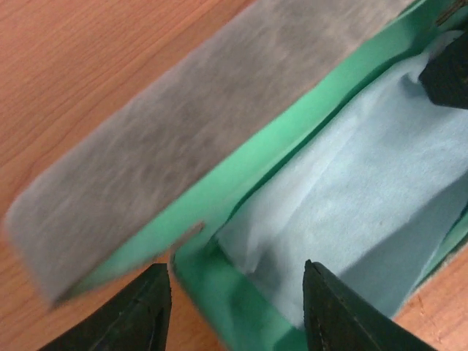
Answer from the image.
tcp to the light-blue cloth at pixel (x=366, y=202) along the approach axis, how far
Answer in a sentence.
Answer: The forward distance from the fingertips along the approach axis to the light-blue cloth at pixel (x=366, y=202) is 26 mm.
